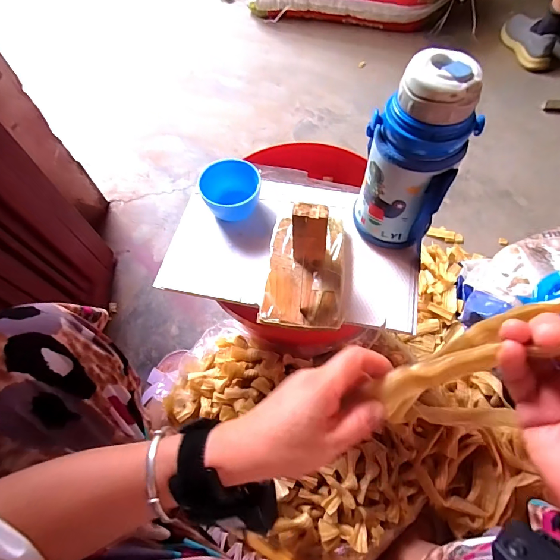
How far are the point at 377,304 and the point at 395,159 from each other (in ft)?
0.530

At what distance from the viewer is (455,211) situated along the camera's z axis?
35.73 inches

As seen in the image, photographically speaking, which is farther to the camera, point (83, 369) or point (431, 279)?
point (431, 279)

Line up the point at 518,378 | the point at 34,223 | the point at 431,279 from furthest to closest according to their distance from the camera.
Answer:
the point at 431,279 → the point at 34,223 → the point at 518,378

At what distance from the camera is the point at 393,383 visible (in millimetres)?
266

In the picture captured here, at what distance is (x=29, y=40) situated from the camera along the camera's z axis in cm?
104.5

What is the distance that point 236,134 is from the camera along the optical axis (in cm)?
106.5

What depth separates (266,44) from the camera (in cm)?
127.7

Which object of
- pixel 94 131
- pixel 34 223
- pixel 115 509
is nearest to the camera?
pixel 115 509

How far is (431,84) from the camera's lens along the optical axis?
27.6 centimetres

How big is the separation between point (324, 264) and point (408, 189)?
0.399 ft

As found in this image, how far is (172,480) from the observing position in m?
0.240

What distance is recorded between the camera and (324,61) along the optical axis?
123.8cm

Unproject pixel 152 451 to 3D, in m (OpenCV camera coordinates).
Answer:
(-0.092, 0.124, 0.252)

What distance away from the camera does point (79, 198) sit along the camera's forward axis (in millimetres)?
841

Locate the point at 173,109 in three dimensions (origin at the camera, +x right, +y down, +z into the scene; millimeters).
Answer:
(-332, -535, 1095)

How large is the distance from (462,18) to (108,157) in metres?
1.262

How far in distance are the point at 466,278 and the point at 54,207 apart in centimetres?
87.2

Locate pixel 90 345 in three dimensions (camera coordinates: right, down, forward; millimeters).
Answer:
(-204, 70, 376)

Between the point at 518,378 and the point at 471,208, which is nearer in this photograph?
the point at 518,378

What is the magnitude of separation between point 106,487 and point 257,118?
3.426 ft

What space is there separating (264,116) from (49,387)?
0.968 meters

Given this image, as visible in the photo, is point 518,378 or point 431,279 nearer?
point 518,378
